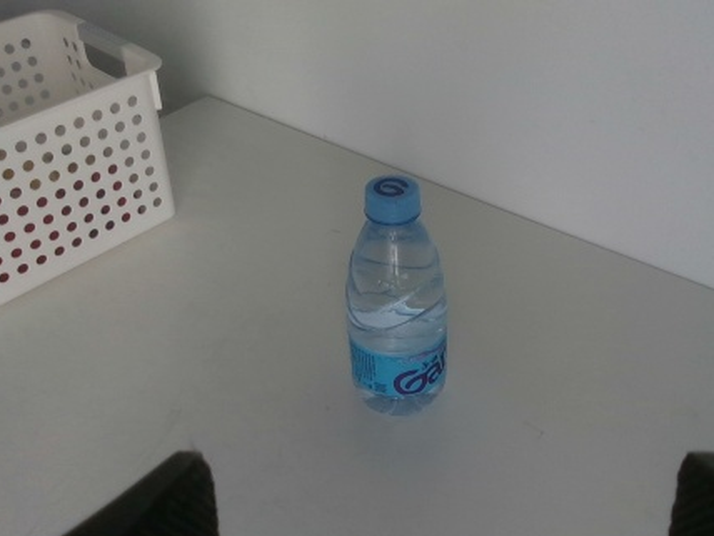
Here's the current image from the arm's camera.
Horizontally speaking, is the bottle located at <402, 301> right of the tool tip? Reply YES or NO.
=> NO.
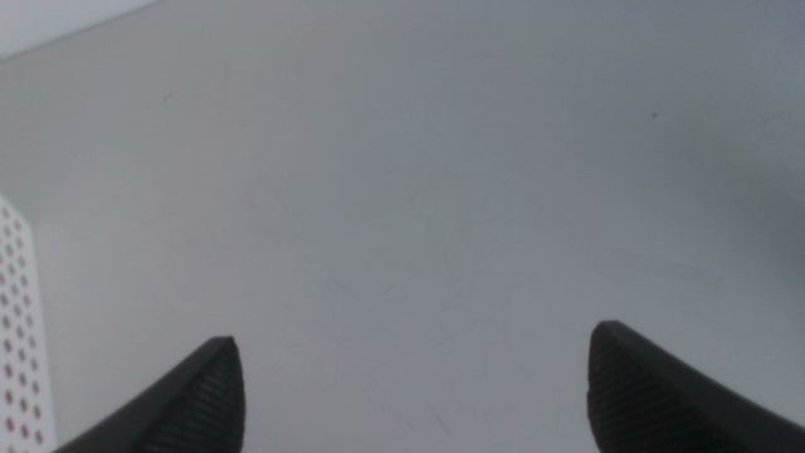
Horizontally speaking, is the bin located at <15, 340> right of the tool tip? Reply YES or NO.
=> NO.
